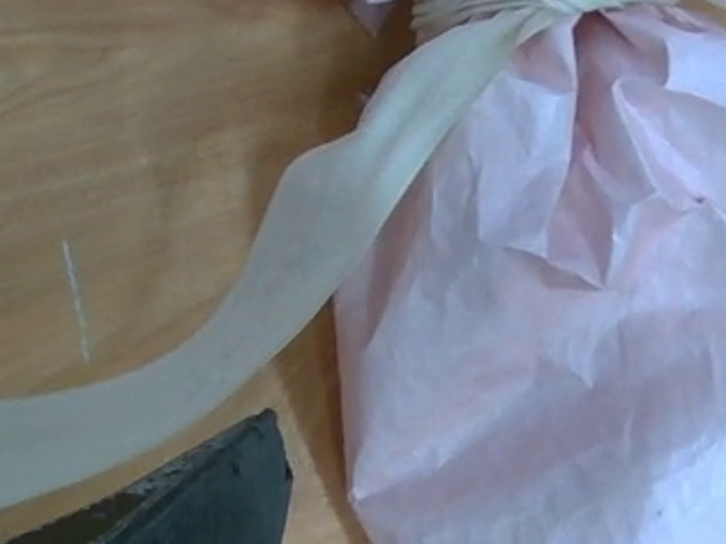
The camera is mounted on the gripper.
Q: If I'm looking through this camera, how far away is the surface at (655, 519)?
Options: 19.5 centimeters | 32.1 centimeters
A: 19.5 centimeters
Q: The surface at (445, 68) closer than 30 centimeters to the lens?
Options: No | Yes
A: Yes
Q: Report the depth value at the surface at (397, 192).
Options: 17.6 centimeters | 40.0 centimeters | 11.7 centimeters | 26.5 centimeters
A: 17.6 centimeters
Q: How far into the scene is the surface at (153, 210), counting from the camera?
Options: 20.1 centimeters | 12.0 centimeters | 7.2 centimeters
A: 20.1 centimeters
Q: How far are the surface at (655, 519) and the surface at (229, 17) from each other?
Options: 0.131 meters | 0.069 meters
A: 0.131 meters
